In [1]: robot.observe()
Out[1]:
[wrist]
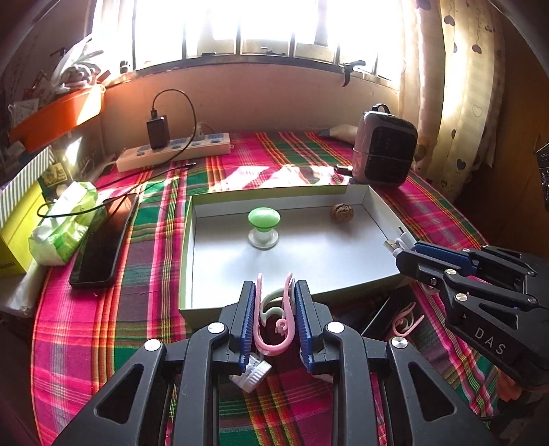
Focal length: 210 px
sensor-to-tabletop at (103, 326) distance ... 14 centimeters
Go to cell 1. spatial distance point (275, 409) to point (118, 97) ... 67 centimeters
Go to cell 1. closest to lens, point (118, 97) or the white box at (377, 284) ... the white box at (377, 284)
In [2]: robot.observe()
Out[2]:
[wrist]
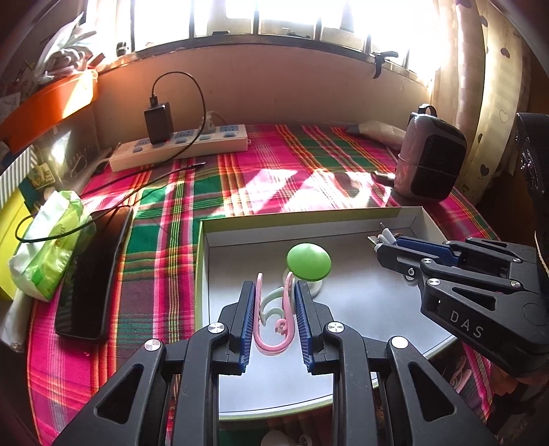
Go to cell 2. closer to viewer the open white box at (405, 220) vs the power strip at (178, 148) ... the open white box
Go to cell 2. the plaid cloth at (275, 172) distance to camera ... 28 centimeters
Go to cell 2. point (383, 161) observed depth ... 36 centimeters
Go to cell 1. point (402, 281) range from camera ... 18 centimeters
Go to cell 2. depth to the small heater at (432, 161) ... 22 centimeters
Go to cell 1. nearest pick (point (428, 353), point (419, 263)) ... point (419, 263)
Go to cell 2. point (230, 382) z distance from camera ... 11 centimeters
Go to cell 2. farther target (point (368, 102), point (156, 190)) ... point (368, 102)
